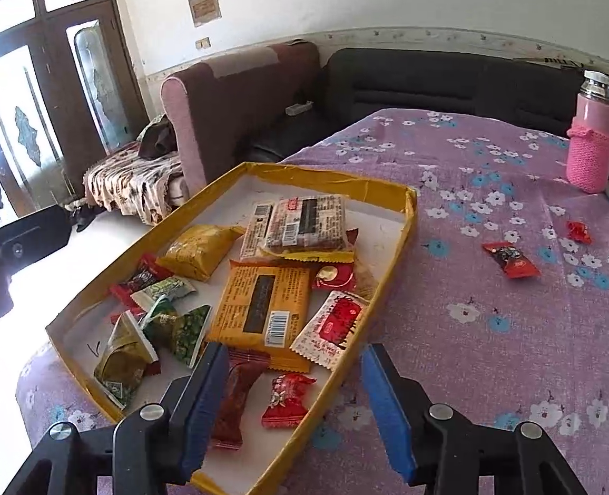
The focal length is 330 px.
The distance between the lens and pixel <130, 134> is 114 in.
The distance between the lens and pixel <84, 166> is 99 in.
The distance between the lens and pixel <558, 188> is 14 in.
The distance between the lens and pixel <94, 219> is 95 in.
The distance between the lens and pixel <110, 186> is 78 in.
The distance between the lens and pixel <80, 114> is 92 in.
